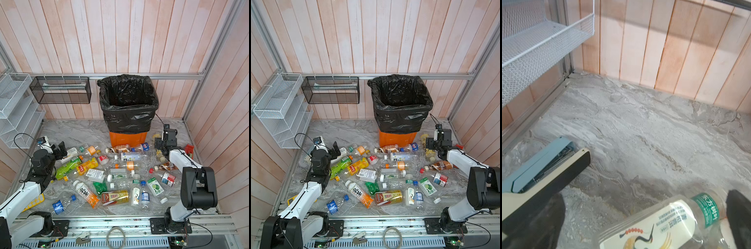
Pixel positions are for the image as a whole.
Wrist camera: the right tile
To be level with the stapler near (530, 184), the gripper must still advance 0.104 meters.
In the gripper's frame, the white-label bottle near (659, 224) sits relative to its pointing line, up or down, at 0.121 meters down.
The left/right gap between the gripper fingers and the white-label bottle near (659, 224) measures 0.019 meters to the right.
